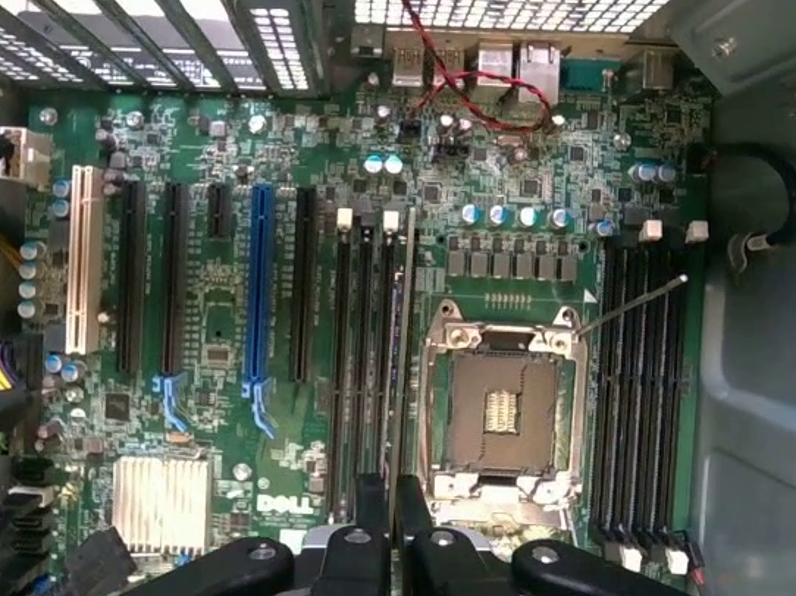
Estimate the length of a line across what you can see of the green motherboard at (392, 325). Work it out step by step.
Actual size ≈ 31.1 cm
Edges: (44, 334), (699, 318)
Size in the image = √((699 − 44)² + (334 − 318)²) = 655 px
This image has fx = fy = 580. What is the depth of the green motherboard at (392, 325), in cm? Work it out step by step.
Distance = focal length × actual size / size in the image = 580 × 31.1 / 655 = 27.5 cm
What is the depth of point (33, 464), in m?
0.274
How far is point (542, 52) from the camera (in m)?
0.241
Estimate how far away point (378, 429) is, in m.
0.273
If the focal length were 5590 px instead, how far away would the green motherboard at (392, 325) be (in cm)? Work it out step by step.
Distance = focal length × actual size / size in the image = 5590 × 31.1 / 655 = 265.4 cm
